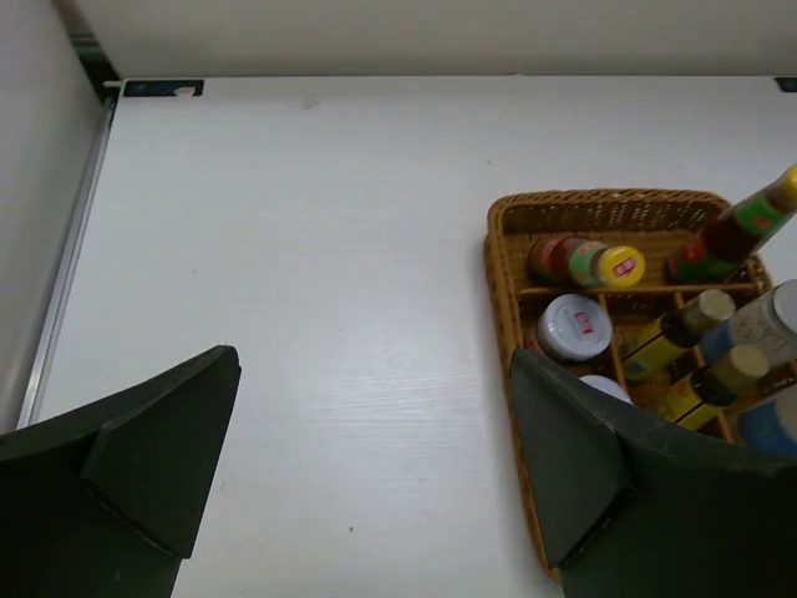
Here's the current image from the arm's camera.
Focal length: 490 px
In this image, the depth of the tiny dark yellow-capped bottle at x=679, y=329 is roughly 41.5 cm.
In this image, the depth of the wicker tray is roughly 58.9 cm.
In this image, the depth of the tall bottle at x=715, y=252 is roughly 49.2 cm.
In this image, the depth of the white-lidded jar at x=574, y=327 is roughly 43.7 cm.
The span of the tiny dark yellow-capped bottle at x=679, y=329 from edge to edge is 3.4 cm.
